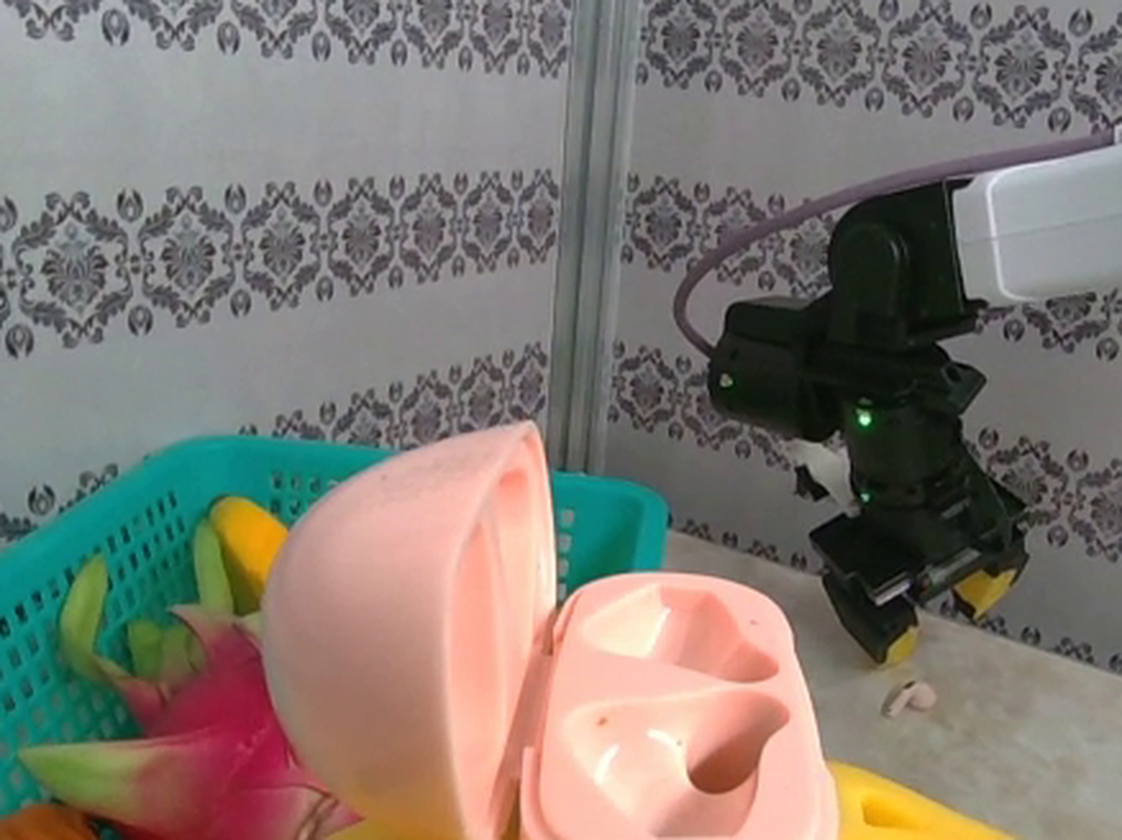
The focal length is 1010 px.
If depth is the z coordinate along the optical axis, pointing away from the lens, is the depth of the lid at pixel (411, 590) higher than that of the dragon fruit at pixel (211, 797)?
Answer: No
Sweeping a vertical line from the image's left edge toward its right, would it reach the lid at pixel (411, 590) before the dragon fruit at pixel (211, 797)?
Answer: No
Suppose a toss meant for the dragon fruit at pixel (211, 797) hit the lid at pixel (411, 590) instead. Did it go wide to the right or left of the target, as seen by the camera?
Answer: Right
